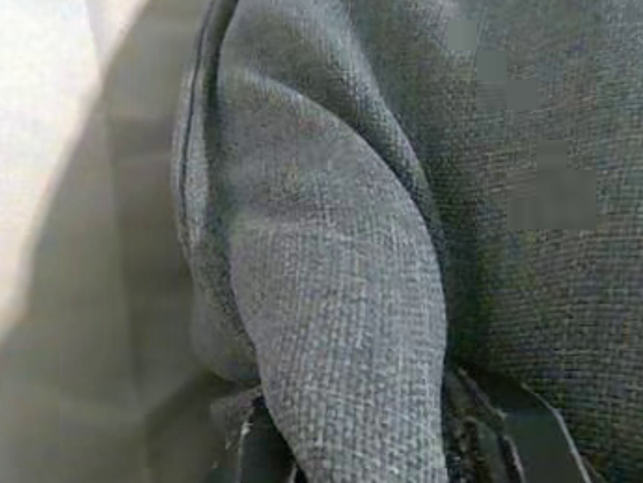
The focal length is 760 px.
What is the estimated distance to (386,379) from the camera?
0.244 ft

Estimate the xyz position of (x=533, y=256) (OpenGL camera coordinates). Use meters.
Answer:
(0.026, -0.002, -0.096)

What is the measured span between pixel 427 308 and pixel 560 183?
2.5cm

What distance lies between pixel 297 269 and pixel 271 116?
4.1 centimetres

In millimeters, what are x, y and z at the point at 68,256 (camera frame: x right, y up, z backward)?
(-56, -3, -167)

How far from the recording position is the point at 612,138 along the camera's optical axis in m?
0.094

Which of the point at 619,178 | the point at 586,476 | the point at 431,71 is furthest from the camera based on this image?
the point at 431,71

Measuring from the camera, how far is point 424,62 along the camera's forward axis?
12.0 centimetres

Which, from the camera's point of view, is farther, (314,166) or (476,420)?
(314,166)

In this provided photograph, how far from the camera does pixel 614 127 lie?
0.312 ft

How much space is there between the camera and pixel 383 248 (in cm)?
9.1

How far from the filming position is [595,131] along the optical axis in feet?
0.317

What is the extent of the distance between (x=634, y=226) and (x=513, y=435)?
30mm

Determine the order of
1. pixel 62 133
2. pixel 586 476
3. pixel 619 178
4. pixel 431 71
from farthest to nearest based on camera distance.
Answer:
1. pixel 62 133
2. pixel 431 71
3. pixel 619 178
4. pixel 586 476

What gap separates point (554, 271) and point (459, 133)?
28 mm

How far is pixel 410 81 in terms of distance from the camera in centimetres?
12.0

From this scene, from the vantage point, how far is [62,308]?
16.1cm

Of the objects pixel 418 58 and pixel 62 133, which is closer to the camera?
pixel 418 58

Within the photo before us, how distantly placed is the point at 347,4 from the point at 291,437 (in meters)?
0.087

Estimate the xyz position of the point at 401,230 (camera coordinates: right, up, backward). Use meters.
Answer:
(0.010, 0.001, -0.096)

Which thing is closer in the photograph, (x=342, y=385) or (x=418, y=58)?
(x=342, y=385)

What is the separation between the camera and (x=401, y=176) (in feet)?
0.363
